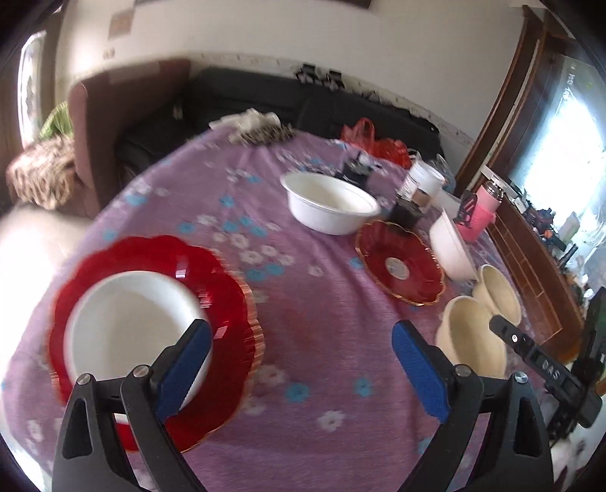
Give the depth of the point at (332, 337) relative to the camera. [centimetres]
24 centimetres
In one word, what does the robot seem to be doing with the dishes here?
Sorting
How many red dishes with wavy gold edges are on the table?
There are two red dishes with wavy gold edges.
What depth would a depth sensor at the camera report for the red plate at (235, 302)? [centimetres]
19 centimetres
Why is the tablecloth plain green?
It's actually purple with flowers.
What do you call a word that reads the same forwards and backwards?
A word that reads the same in both directions is called a palindrome.
